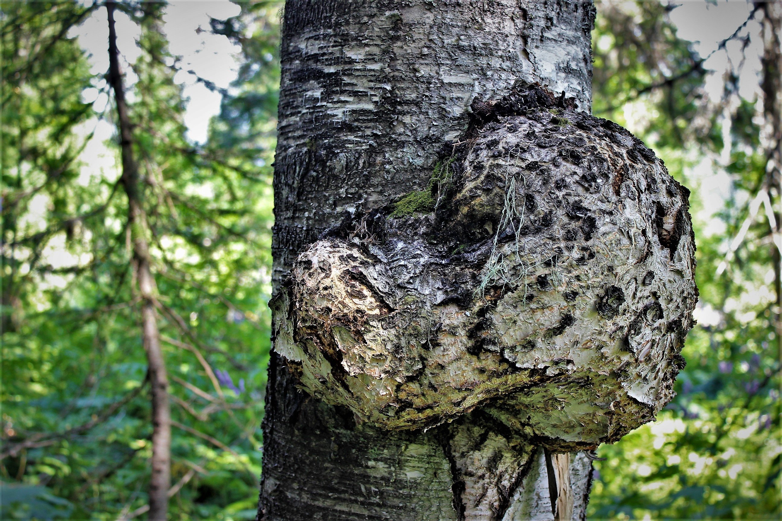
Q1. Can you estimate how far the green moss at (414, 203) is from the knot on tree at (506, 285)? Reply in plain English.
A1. Somewhere around 13.5 cm.

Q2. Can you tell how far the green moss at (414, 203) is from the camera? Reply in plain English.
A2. Its depth is about 61.0 cm.

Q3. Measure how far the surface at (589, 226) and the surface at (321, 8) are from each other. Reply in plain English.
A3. Estimated: 38.3 cm.

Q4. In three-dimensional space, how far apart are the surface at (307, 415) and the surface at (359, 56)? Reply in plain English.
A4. Close to 39.1 cm.

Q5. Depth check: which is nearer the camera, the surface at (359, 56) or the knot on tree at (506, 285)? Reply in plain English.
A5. The knot on tree at (506, 285), by the look of it.

